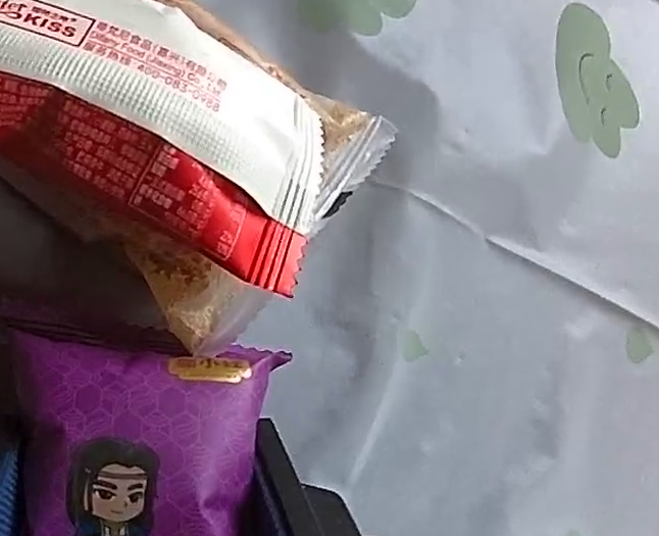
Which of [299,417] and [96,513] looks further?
[299,417]

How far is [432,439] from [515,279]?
0.049 meters

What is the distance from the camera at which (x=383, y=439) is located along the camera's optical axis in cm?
13.6

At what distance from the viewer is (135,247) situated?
116 millimetres

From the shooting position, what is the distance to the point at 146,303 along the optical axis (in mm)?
125

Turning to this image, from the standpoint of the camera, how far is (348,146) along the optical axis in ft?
0.466

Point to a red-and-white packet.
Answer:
(106, 86)

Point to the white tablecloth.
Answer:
(555,218)

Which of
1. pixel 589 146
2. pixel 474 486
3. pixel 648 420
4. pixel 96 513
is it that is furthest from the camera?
pixel 589 146

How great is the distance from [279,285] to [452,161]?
7.6cm

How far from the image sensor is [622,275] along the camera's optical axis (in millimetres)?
182

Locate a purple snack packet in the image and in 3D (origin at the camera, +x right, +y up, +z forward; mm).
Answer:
(137, 474), at (-29, -33, 93)

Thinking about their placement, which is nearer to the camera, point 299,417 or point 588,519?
point 299,417

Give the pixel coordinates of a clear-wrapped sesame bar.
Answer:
[198,259]

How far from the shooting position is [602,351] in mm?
169

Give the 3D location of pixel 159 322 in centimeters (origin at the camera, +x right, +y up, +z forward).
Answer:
(-3.5, -1.1, 12.5)

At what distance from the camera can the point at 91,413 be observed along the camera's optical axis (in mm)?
96

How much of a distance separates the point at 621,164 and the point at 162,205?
0.534 ft

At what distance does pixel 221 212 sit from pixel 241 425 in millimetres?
36

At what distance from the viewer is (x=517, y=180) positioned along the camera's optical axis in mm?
175

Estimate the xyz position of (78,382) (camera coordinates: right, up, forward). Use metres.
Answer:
(-0.041, -0.020, 0.098)
